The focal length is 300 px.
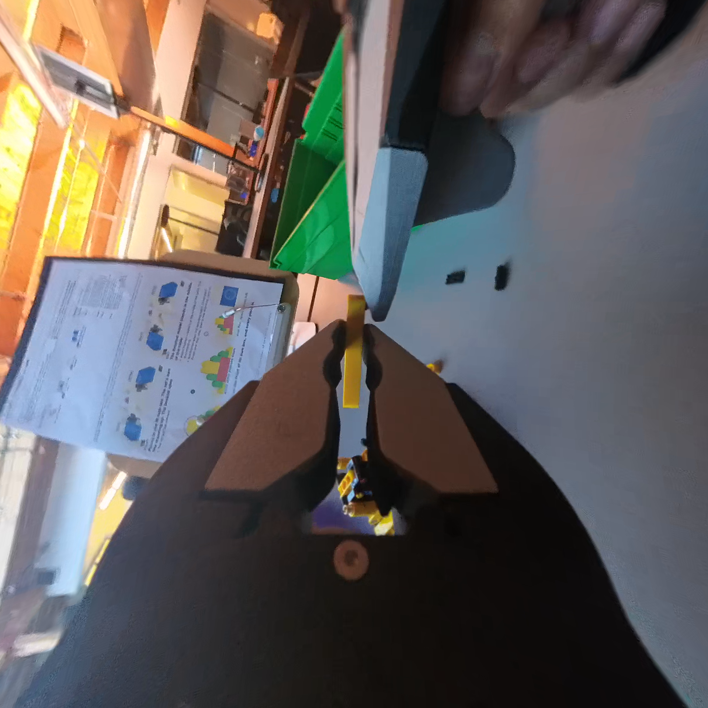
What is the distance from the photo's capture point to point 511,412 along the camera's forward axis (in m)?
0.170

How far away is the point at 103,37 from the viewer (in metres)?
3.841

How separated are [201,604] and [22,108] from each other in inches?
235.66

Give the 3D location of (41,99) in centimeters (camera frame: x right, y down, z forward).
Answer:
(-345.7, -281.3, 328.2)

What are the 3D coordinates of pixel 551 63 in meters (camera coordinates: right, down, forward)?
(0.066, -0.098, 0.100)

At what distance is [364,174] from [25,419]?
654 millimetres

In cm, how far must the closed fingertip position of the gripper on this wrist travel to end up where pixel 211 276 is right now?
39.2

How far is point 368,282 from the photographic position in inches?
4.79

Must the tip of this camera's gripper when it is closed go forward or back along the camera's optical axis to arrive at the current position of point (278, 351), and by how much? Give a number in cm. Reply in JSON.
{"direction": "forward", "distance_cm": 27.7}

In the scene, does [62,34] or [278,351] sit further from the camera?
[62,34]

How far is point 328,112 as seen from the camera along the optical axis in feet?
1.299

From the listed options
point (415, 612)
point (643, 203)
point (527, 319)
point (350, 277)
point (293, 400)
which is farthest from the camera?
point (350, 277)

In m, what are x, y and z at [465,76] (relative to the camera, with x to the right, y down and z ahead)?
(0.033, -0.081, 0.087)

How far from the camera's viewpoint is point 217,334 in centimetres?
44.5

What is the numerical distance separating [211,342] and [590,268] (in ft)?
1.459

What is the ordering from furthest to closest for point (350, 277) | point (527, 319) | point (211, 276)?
point (211, 276) → point (350, 277) → point (527, 319)

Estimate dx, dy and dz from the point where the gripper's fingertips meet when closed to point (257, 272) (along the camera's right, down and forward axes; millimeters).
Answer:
(-149, -111, 307)

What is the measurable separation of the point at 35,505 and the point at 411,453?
7.287 metres

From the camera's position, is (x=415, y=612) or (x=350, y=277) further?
(x=350, y=277)

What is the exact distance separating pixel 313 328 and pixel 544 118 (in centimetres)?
38.5

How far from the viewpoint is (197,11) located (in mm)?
4680

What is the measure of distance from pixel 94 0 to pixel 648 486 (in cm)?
621.6

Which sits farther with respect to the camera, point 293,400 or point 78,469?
point 78,469

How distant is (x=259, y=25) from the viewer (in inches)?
169.57

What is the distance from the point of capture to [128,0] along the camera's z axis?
12.392 feet

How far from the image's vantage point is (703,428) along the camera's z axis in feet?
0.345

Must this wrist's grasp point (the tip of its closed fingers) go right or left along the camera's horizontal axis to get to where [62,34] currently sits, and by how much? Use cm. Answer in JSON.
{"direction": "left", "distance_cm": 382.6}
